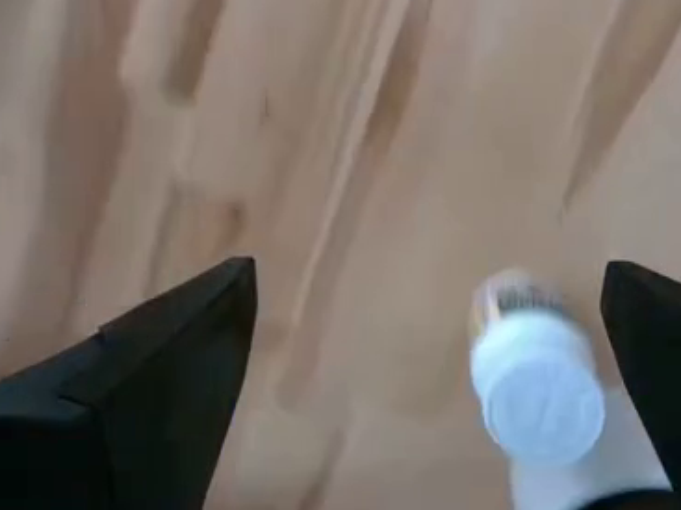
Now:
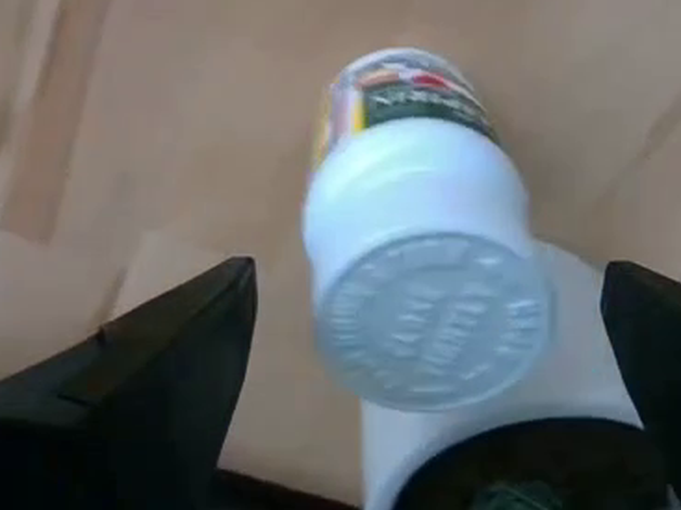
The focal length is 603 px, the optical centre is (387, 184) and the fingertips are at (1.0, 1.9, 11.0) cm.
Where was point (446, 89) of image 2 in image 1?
[541, 292]
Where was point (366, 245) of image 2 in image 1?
[506, 373]
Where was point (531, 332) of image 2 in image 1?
[593, 419]
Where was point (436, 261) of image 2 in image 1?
[541, 377]
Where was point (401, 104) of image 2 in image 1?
[519, 300]
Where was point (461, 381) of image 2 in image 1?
[562, 447]
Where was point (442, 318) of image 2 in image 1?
[550, 413]
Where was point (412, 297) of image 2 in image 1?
[532, 401]
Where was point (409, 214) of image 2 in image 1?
[526, 355]
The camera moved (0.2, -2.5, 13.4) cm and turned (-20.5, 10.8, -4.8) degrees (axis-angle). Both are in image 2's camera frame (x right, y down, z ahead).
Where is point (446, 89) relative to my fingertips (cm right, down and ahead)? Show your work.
Match in image 1: (541, 292)
Lens distortion: small, but the parallax is too slight for a reliable depth
Depth ≈ 16.3 cm
Right of the camera = (x - centre x) * depth / focal length = (446 - 387) * 16.3 / 603 = 1.6 cm
Down from the camera = (y - centre y) * depth / focal length = (89 - 184) * 16.3 / 603 = -2.6 cm
Offset = (right, down, depth) - fingertips = (1.6, -2.6, 16.3) - (1.0, 1.9, 11.0) = (0.6, -4.5, 5.3) cm
If I closed now, would that point be between the fingertips? no
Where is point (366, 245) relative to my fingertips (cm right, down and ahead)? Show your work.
Match in image 1: (506, 373)
Lens distortion: small
Without the rotation = (506, 373) rotated by (20.5, -10.8, 4.8) degrees = (381, 154)
Parallax in y = 154 - 245 = -91 px
Pixels from centre = 154 - 184 = -30 px
Depth = (focal length * move down - pixels from centre * move ahead) / parallax = (603 * (-2.5) - (-30) * 13.4) / (-91) = (-1507.5 - (-402)) / (-91) = -1105.5 / (-91) = 12.1 cm
Right of the camera = (x - centre x) * depth / focal length = (366 - 387) * 12.1 / 603 = -0.4 cm
Down from the camera = (y - centre y) * depth / focal length = (245 - 184) * 12.1 / 603 = 1.2 cm
Offset = (right, down, depth) - fingertips = (-0.4, 1.2, 12.1) - (1.0, 1.9, 11.0) = (-1.4, -0.7, 1.1) cm
If I closed now, would that point be between the fingertips? maybe
